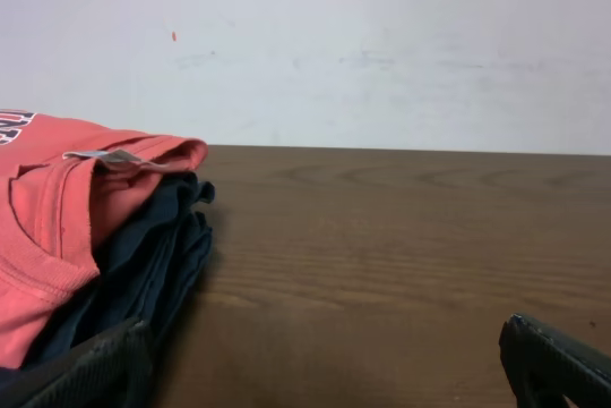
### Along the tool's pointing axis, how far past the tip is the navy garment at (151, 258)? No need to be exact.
Around 13 centimeters.

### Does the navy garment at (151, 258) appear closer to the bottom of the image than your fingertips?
No.

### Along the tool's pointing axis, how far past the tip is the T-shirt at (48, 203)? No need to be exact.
Around 10 centimeters.

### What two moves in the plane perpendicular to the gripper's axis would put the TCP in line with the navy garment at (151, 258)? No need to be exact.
Left by 12 centimeters; down by 7 centimeters.

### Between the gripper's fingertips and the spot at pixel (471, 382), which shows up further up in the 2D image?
The gripper's fingertips.

